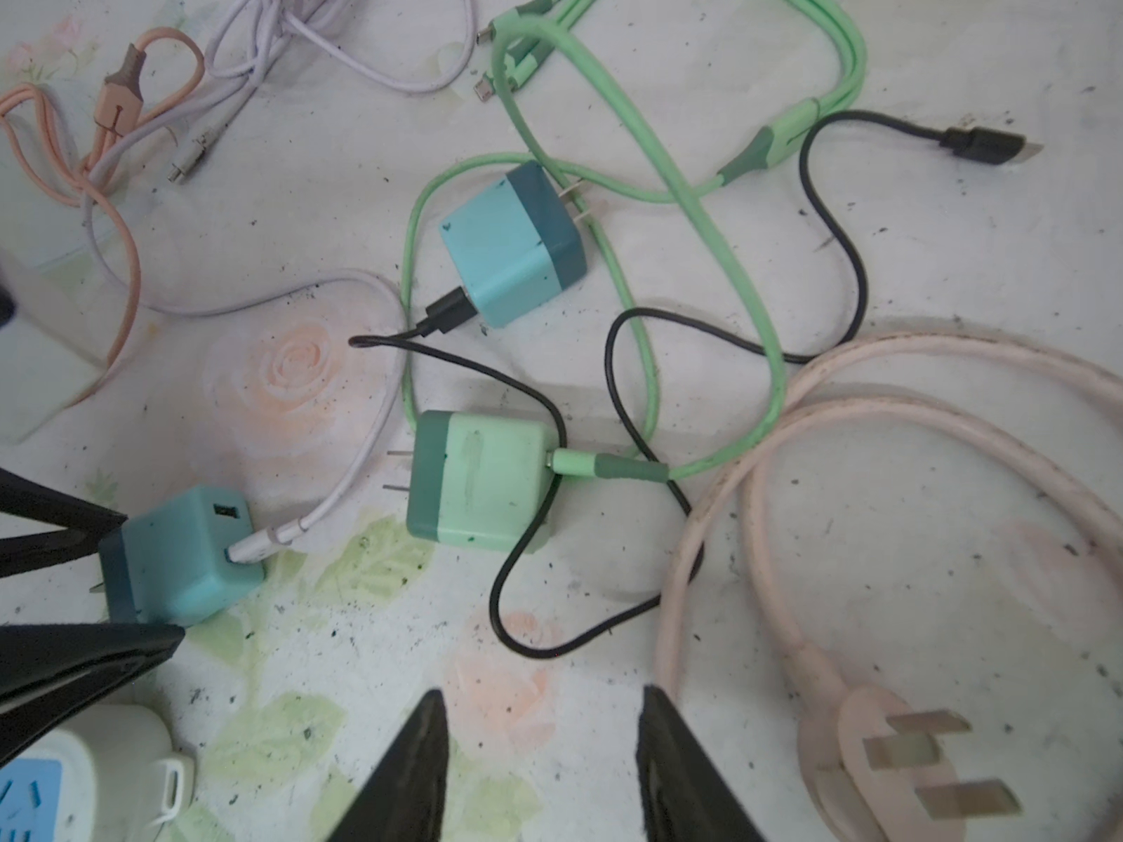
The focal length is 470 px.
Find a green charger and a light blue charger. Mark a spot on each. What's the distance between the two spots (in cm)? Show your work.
Green charger: pixel (483, 485), depth ≈ 15.1 cm
Light blue charger: pixel (512, 245), depth ≈ 17.0 cm
Difference across the image ≈ 8.0 cm
Depth difference = 17.0 − 15.1 = 1.9 cm
Distance = √(difference across the image² + depth difference²) = √(8.0² + 1.9²) = 8.2 cm
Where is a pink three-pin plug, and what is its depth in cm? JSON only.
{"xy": [904, 765], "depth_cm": 11.3}
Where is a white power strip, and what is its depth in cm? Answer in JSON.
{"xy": [28, 788], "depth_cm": 16.2}
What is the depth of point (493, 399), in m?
0.188
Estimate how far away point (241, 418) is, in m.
0.210
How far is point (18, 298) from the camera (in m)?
0.094
